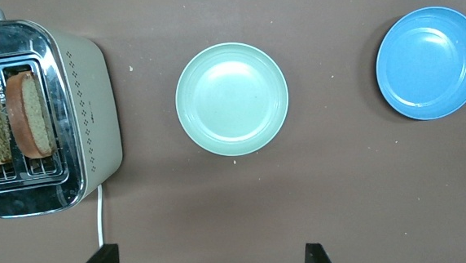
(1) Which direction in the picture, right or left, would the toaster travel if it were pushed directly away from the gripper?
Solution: left
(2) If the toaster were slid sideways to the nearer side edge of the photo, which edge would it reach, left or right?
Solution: left
